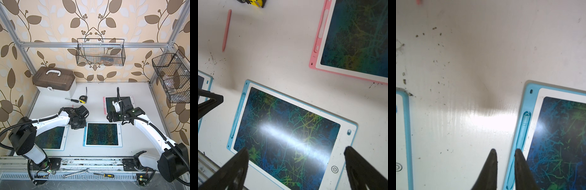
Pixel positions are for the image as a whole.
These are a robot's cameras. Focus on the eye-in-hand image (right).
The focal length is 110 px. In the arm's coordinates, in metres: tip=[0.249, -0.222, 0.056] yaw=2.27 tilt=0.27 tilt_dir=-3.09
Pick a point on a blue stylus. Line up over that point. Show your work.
Blue stylus: at (524, 128)
Where the gripper would land: (500, 126)
Gap right in the image ≈ 0.030 m
Gap up in the image ≈ -0.002 m
Image right, in the arm's axes = (cos(yaw), sin(yaw)) = (cos(2.27), sin(2.27)) = (-0.644, 0.765)
Image up, in the arm's axes = (-sin(yaw), cos(yaw)) = (-0.765, -0.644)
Move = gap right × image right + gap up × image up = 0.030 × (-0.644, 0.765) + (-0.002) × (-0.765, -0.644) = (-0.018, 0.024) m
New position = tip + move = (0.249, -0.222) + (-0.018, 0.024) = (0.231, -0.198) m
Length of the move = √((-0.018)² + 0.024²) = 0.030 m
Lined up before moving (within 0.02 m)? 0.030 ≥ 0.02, so no
